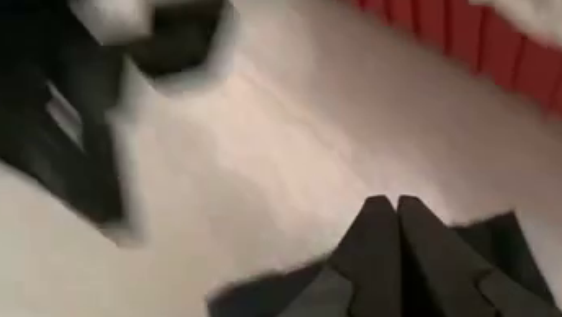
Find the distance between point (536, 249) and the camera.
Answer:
14.6 inches
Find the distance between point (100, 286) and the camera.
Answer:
17.7 inches
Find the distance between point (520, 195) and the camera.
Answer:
15.3 inches
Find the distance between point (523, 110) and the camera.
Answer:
16.6 inches
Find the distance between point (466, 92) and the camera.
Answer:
17.4 inches
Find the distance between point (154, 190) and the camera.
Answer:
18.8 inches
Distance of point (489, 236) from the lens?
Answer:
14.9 inches
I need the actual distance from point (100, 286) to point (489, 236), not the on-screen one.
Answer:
12.2 inches
